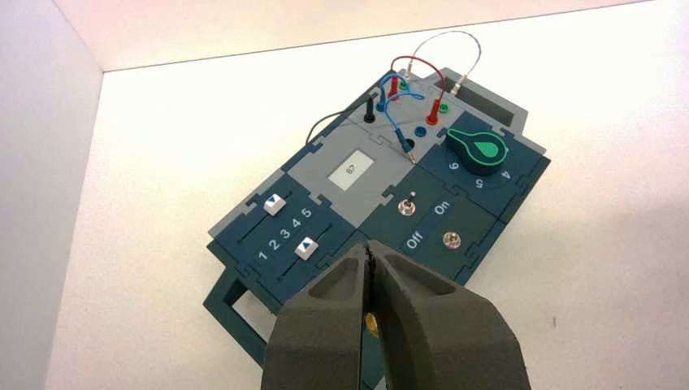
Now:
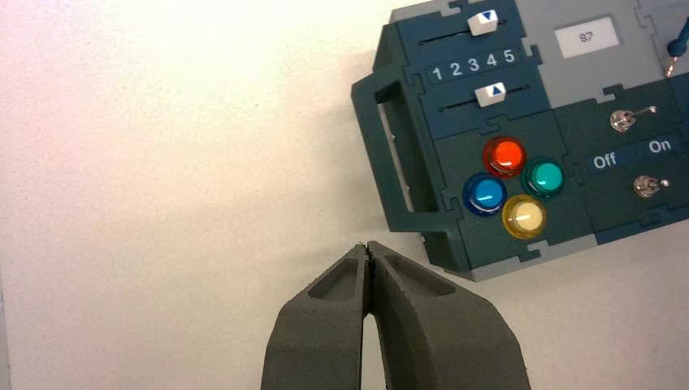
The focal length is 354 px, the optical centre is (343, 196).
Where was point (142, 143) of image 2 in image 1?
[189, 260]
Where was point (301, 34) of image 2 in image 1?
hidden
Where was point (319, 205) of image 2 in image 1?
hidden
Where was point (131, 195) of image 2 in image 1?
[173, 305]
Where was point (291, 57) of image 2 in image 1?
hidden
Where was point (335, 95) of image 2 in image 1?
hidden
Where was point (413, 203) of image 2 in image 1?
hidden
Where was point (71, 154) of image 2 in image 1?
[130, 270]
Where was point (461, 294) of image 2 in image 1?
on the gripper
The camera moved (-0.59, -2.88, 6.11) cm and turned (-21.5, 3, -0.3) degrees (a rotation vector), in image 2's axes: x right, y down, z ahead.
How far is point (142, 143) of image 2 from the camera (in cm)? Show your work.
Same point in image 1: (189, 260)
Lens distortion: small
Without the rotation = (189, 260) rotated by (21.5, -3, 0.3) degrees = (166, 125)
Parallax in x = 166 - 142 = 24 px
Pixels from centre = 166 - 343 = -177 px
Depth = (focal length * move right - pixels from centre * move ahead) / parallax = (354 * (-0.59) - (-177) * 6.11) / 24 = (-208.86 - (-1081.47)) / 24 = 872.61 / 24 = 36.4 cm
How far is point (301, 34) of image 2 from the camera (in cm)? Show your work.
Same point in image 1: hidden, so can't triangulate
Depth by eye: about 37.2 cm
